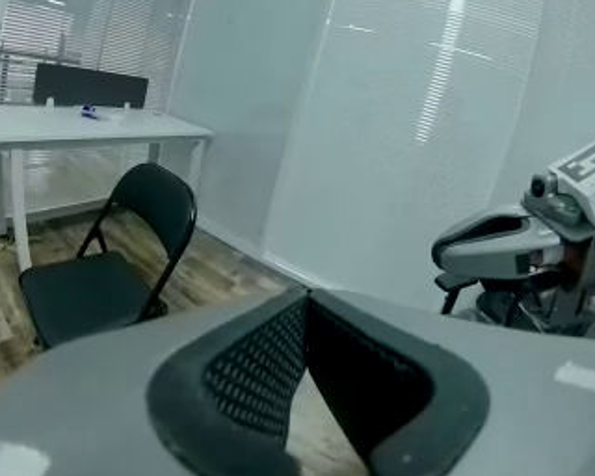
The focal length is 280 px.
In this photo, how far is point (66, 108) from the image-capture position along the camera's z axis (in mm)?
1225

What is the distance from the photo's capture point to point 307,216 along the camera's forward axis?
170.7 cm

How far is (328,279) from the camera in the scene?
1.800m

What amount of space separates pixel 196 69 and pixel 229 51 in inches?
12.79

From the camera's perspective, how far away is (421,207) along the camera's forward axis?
1424mm

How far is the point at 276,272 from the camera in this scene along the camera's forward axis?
1917 mm

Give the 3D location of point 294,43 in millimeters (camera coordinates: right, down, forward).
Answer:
(-19, -1125, 1367)

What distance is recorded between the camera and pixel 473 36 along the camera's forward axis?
1.005 m

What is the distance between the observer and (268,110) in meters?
1.578

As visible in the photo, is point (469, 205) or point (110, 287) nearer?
point (110, 287)

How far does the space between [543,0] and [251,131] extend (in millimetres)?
1849

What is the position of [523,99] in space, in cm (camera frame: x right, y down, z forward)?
(112.5, -60.5, 102.8)

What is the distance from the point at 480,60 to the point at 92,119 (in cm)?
207.6

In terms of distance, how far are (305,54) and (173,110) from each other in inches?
45.31

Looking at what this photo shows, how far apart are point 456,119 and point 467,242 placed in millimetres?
1298

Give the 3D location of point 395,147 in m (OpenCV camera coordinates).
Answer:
(0.520, -0.457, 1.371)

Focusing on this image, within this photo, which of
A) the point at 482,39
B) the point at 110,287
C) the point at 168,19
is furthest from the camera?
the point at 168,19

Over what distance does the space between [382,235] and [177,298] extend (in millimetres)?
1152

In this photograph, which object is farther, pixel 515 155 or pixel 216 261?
pixel 216 261

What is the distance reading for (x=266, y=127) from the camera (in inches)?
63.72

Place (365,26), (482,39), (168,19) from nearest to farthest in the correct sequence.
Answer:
(482,39)
(365,26)
(168,19)

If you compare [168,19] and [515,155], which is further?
[168,19]

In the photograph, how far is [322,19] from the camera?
125.4 centimetres
